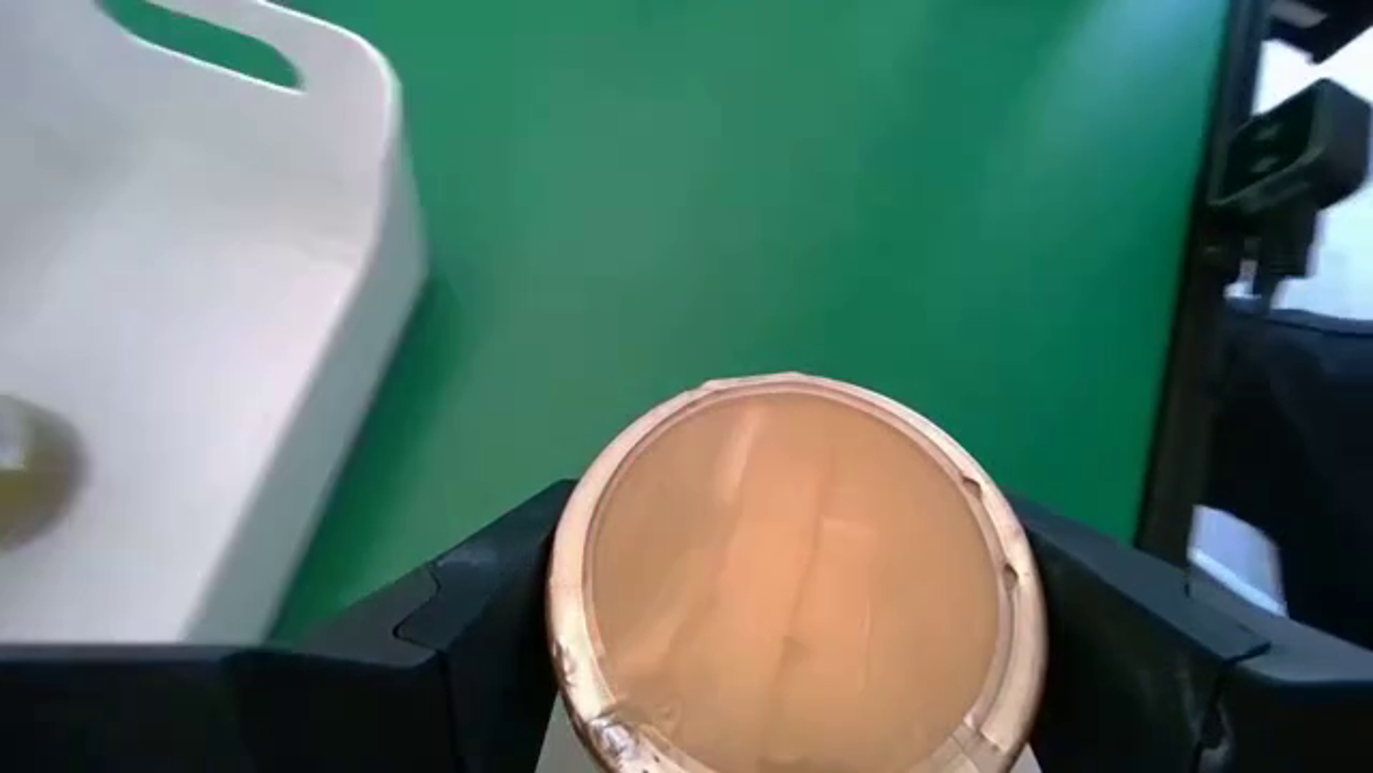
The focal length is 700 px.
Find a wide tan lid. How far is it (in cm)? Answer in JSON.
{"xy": [799, 608], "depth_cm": 8.7}
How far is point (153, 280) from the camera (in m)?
0.23
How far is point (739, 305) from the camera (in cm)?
26.4
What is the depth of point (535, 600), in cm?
8.0
